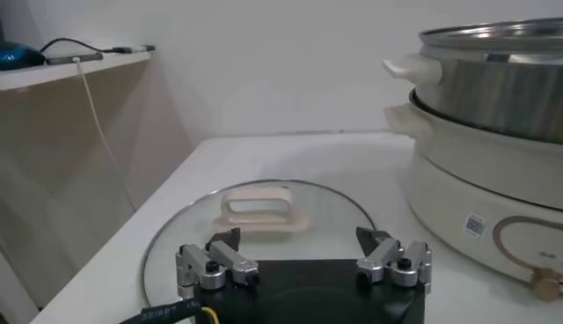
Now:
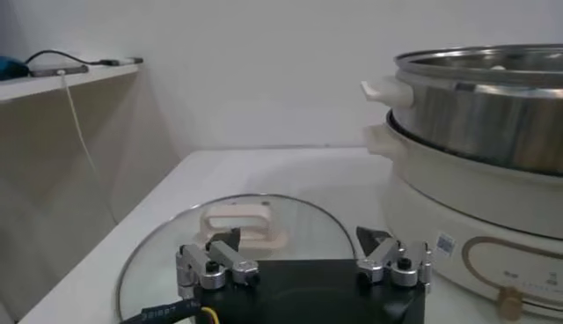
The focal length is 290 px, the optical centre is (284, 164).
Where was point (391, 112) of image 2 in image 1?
[413, 91]
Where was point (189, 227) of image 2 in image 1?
[210, 211]
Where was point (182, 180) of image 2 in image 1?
[198, 167]
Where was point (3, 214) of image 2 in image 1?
[24, 203]
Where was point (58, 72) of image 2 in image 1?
[73, 59]
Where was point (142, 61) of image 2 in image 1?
[153, 48]
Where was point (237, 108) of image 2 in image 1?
[250, 94]
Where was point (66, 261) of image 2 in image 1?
[85, 249]
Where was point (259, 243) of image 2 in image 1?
[279, 226]
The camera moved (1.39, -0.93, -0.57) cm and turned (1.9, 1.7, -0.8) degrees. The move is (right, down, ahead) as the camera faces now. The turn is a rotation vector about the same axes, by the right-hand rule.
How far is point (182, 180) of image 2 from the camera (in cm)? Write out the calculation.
Match in image 1: (198, 167)
Lens distortion: small
With the camera's turn undone = (198, 167) rotated by (-1.9, -1.7, 0.8) degrees = (188, 175)
Disparity in x = 188 - 182 = 6 px, too small to triangulate
Estimated depth ≈ 56.6 cm
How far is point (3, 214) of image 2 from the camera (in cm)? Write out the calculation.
Match in image 1: (24, 203)
Lens distortion: small
With the camera's turn undone = (24, 203) rotated by (-1.9, -1.7, 0.8) degrees = (6, 210)
Disparity in y = 210 - 214 = -4 px, too small to triangulate
Estimated depth ≈ 85.6 cm
